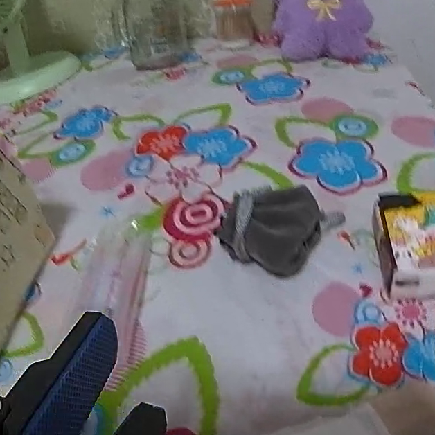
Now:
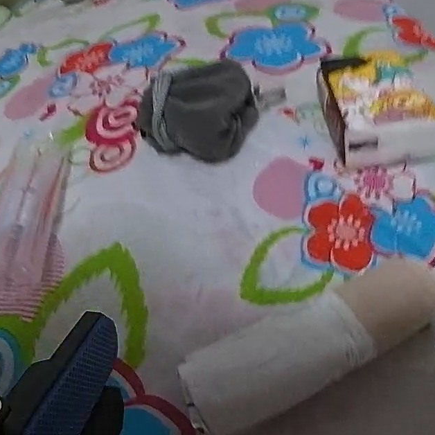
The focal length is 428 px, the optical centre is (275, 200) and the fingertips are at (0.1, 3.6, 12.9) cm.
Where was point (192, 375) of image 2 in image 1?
out of view
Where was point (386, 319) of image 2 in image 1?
[407, 428]
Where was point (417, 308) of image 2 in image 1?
[431, 422]
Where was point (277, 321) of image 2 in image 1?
[324, 420]
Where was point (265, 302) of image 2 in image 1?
[316, 404]
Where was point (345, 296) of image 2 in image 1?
[378, 406]
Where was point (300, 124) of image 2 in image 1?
[355, 250]
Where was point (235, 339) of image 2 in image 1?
[291, 430]
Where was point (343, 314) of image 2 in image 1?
[375, 421]
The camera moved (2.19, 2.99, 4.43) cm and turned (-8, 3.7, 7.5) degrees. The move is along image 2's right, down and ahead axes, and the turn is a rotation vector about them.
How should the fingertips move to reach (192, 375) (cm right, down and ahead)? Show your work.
In image 1: out of view, so can't triangulate
Estimated depth ≈ 12.3 cm
Right of the camera ≈ -2.6 cm
Down from the camera ≈ 5.4 cm
From the fingertips = (right, down, depth) - fingertips = (-2.6, 5.4, 12.3) - (0.1, 3.6, 12.9) = (-2.7, 1.8, -0.6) cm
If I closed now, would that point be between the fingertips? maybe
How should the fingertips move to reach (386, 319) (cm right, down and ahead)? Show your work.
In image 1: (407, 428)
Lens distortion: too large to triangulate
Estimated depth ≈ 13.3 cm
Right of the camera ≈ 3.6 cm
Down from the camera ≈ 3.9 cm
From the fingertips = (right, down, depth) - fingertips = (3.6, 3.9, 13.3) - (0.1, 3.6, 12.9) = (3.5, 0.3, 0.4) cm
If I closed now, would that point be between the fingertips? maybe
